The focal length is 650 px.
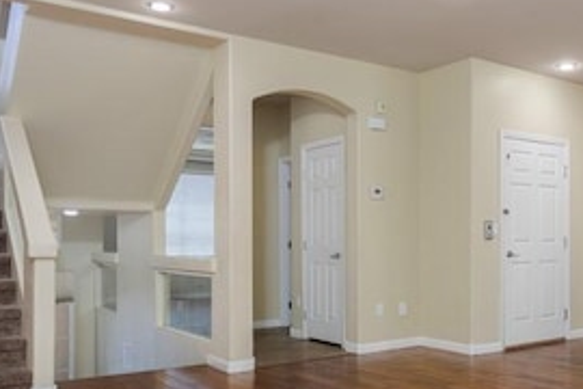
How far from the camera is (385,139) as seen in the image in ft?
21.0

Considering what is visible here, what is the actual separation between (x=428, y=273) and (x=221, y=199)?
215 centimetres

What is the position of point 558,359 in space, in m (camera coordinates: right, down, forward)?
(2.38, 1.48, 5.41)

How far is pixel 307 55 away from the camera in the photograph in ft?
19.9

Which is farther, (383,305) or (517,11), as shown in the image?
(383,305)

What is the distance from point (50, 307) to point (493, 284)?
3687 millimetres

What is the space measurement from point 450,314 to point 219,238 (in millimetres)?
2263

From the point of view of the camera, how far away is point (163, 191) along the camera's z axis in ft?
24.4

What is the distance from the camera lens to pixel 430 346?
6.25 m

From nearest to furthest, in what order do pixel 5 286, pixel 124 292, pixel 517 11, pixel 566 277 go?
1. pixel 517 11
2. pixel 5 286
3. pixel 566 277
4. pixel 124 292

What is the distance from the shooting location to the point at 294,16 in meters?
5.12

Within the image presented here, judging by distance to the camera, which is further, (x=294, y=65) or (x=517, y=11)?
(x=294, y=65)

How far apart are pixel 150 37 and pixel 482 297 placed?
11.9 feet

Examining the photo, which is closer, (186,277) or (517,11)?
(517,11)

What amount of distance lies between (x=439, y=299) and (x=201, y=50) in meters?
3.13

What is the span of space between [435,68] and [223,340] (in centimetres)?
327

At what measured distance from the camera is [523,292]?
6.19 metres

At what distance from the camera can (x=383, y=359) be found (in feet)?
18.8

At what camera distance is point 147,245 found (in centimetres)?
770

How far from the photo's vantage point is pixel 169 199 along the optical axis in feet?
25.0

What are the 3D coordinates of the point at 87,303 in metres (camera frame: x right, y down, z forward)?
(-2.58, 1.47, 9.25)

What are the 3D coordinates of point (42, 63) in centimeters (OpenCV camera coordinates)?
(-192, -102, 590)

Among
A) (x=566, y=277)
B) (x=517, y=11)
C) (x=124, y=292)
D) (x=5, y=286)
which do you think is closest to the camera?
(x=517, y=11)
